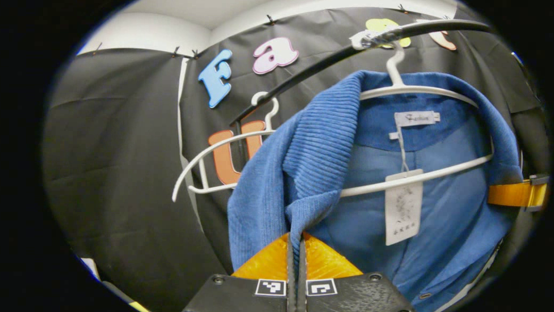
- checking depth order, the blue jacket at x=426, y=215 or pixel x=214, y=150 nearer the camera?
- the blue jacket at x=426, y=215
- Which one is closer up, pixel x=152, y=155 or the black rail at x=303, y=75?
- the black rail at x=303, y=75
- Range to pixel x=265, y=44? Roughly is fine. Write numbers in words.
- sixty-six centimetres
- With pixel x=240, y=283 as zero, what's the depth of pixel x=195, y=51? Roughly is fine. Write numbers in words.
- seventy-nine centimetres
- State how much farther from the camera pixel x=303, y=104 is than pixel x=287, y=234. Roughly is fine. Write numbers in words.
- forty-eight centimetres
- how far is the blue jacket at x=426, y=215 from the black rail at x=303, y=75 in real life
Roughly is fine. Write numbers in words.
- twenty-five centimetres
- what is distance between pixel x=214, y=150 and pixel x=287, y=234
Roughly is fine. Write numbers in words.
- seventy-one centimetres
